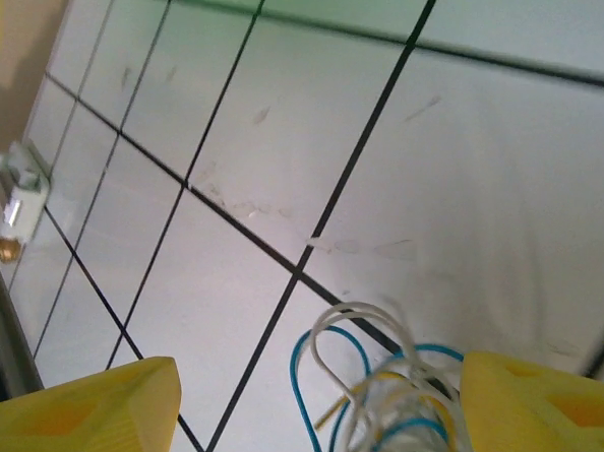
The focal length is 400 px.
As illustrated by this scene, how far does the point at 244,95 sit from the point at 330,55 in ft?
0.178

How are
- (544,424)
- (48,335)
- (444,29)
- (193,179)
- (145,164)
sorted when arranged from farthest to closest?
(48,335) → (145,164) → (193,179) → (444,29) → (544,424)

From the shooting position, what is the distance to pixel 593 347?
10.3 centimetres

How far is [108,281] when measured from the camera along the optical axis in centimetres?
26.8

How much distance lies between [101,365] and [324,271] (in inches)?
7.25

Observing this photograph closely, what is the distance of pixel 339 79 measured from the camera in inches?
6.72

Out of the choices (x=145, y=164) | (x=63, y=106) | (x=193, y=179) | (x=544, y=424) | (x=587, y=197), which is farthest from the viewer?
(x=63, y=106)

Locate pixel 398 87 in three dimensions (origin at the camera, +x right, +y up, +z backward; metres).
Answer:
(0.037, 0.052, -0.152)

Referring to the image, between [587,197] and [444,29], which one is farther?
[444,29]

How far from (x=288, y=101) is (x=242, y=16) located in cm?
7.0

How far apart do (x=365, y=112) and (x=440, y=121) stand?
32 millimetres

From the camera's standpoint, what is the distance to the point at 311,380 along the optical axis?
0.156 meters

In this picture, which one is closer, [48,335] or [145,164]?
[145,164]

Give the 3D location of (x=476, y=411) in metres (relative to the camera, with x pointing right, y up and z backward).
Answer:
(0.038, -0.040, -0.085)

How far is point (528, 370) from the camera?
0.078 metres

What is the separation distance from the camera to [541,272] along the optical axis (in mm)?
113

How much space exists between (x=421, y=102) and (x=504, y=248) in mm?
60

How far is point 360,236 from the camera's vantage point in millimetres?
152

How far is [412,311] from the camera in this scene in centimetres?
13.5

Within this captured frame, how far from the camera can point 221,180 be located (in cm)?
21.0

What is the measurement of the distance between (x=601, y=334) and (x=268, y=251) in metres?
0.123

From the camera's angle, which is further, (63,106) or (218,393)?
(63,106)

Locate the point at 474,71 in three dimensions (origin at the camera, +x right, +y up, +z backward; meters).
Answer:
(0.058, 0.052, -0.134)
